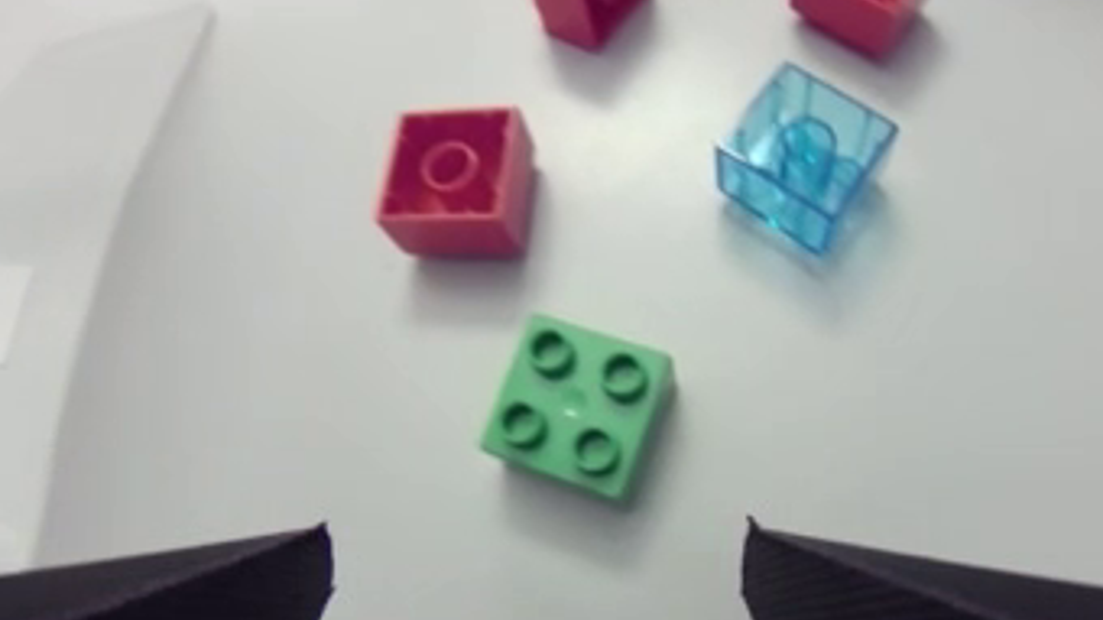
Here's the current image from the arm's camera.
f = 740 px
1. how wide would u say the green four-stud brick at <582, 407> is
3 cm
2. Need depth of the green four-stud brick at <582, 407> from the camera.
15 cm
